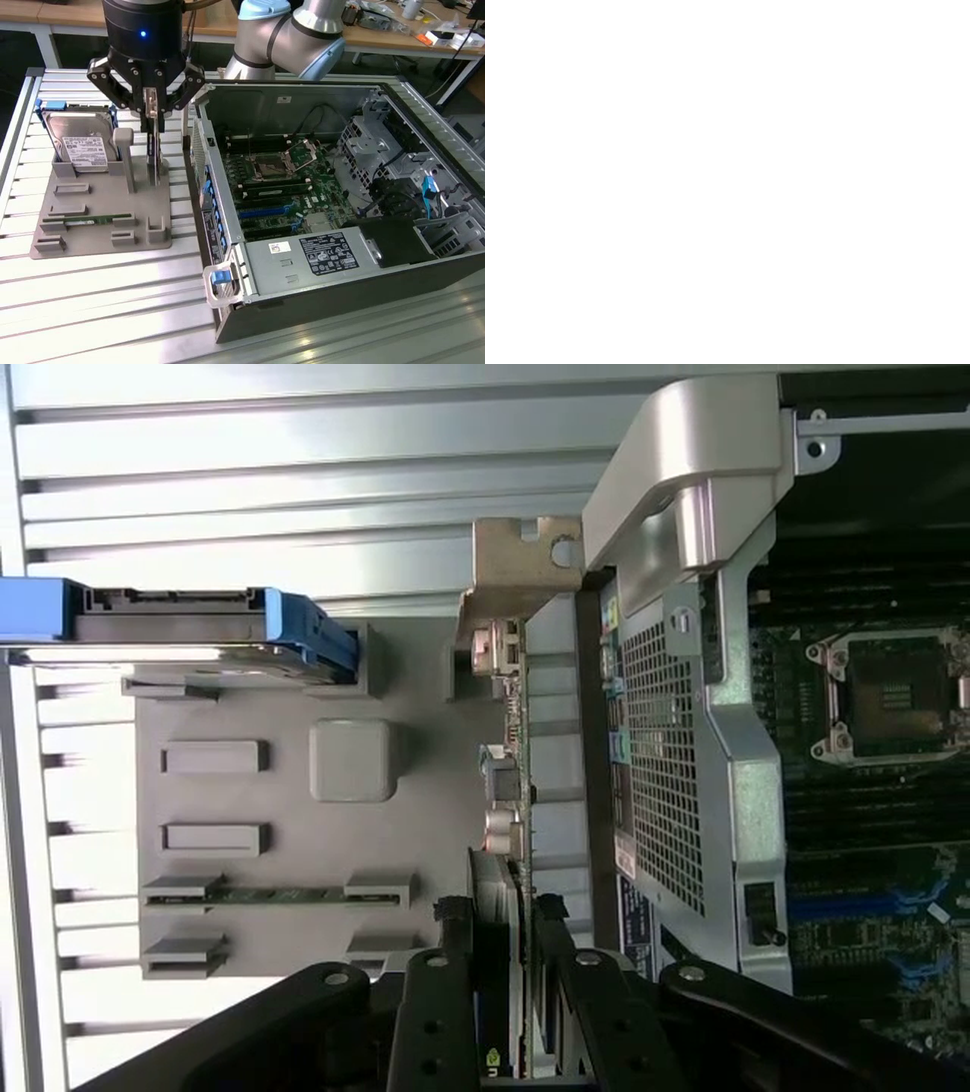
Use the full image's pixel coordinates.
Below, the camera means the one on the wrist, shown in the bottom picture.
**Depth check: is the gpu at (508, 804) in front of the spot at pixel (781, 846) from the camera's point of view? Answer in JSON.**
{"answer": true}

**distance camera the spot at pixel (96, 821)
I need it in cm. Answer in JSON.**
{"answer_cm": 34.8}

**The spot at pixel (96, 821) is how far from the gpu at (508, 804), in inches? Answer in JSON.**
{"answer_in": 11.9}

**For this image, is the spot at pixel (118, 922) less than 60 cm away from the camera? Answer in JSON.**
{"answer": true}

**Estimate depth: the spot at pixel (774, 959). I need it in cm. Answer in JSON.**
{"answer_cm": 18.5}

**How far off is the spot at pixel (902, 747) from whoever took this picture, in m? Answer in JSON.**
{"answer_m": 0.333}

